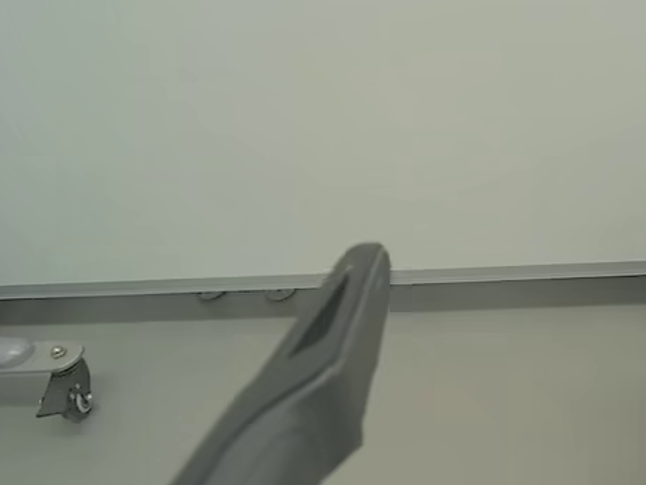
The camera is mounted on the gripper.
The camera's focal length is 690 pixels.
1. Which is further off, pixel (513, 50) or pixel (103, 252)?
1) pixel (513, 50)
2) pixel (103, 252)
2
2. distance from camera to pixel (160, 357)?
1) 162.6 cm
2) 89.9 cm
2
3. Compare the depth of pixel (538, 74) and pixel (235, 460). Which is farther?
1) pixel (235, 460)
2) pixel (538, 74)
2
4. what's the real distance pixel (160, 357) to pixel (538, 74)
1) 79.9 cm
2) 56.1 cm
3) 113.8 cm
2
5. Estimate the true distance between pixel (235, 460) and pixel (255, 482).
0.4 cm.
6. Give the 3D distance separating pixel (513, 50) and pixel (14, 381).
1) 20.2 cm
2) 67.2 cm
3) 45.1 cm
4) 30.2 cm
2
